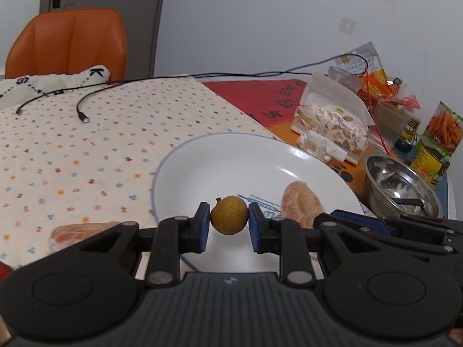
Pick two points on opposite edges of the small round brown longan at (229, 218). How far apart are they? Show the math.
Actual span ≈ 2.6 cm
Endpoints: (229, 195), (229, 235)
Apparent span = 235 - 195 = 40 px
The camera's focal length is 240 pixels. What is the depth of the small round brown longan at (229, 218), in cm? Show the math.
Distance = focal length * actual span / apparent span = 240 * 2.6 / 40 = 15.6 cm
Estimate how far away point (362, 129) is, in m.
0.357
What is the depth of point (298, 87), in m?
0.724
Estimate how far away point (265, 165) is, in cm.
28.7
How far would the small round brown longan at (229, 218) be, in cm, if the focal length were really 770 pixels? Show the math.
Distance = focal length * actual span / apparent span = 770 * 2.6 / 40 = 50.0 cm
